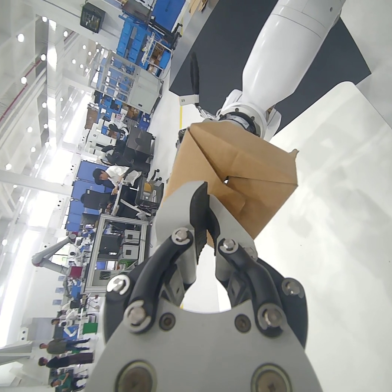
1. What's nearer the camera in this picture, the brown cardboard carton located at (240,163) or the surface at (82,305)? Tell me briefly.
The brown cardboard carton located at (240,163) is in front.
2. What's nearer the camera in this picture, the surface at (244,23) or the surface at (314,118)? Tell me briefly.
The surface at (314,118) is in front.
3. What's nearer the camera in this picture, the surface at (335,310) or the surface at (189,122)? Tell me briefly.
The surface at (335,310) is in front.
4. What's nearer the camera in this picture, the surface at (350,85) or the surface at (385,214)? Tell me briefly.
The surface at (385,214) is in front.
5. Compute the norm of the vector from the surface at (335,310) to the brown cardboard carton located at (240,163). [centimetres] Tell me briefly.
39.2 cm or so.
